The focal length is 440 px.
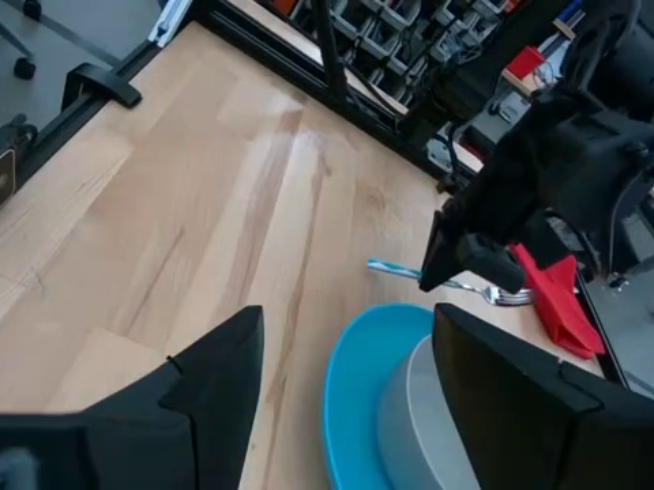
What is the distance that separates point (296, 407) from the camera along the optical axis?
0.319m

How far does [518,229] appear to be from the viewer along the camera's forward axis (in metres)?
0.386

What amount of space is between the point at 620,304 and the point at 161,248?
3736 mm

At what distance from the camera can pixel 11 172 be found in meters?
0.265

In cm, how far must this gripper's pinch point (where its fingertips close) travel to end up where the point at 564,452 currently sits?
5.7

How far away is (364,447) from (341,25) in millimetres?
2066

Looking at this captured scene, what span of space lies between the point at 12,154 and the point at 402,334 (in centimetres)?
33.5

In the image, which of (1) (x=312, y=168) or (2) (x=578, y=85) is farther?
(1) (x=312, y=168)

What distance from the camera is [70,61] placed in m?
1.572

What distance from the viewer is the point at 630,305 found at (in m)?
3.399

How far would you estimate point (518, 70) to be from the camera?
83.59 inches

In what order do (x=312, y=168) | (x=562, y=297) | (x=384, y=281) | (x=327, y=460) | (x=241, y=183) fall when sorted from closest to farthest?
(x=327, y=460)
(x=241, y=183)
(x=384, y=281)
(x=312, y=168)
(x=562, y=297)

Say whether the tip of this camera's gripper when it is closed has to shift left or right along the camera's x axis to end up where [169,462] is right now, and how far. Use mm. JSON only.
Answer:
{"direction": "left", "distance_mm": 24}

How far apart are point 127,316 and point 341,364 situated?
0.158 meters

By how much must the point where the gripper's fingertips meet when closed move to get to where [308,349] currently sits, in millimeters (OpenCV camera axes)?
(-20, 66, 250)

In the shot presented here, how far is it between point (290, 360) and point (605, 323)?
3.210 metres

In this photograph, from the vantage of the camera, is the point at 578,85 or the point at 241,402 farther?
the point at 578,85

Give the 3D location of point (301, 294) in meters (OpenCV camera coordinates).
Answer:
(-0.023, 0.044, 0.391)

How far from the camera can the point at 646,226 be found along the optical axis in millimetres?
3578

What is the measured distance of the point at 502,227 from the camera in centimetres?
39.0

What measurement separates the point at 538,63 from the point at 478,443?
2.420 meters

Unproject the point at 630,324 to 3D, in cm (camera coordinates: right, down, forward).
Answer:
(212.1, 56.0, 316.0)

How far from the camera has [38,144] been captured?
0.324 meters

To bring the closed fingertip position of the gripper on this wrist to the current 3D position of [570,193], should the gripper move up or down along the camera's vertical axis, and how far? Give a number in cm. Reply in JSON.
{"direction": "up", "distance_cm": 5.4}

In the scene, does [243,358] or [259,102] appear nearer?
[243,358]

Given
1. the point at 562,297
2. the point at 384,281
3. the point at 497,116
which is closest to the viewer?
the point at 384,281

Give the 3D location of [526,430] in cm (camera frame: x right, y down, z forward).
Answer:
(3.1, 2.9, 6.9)
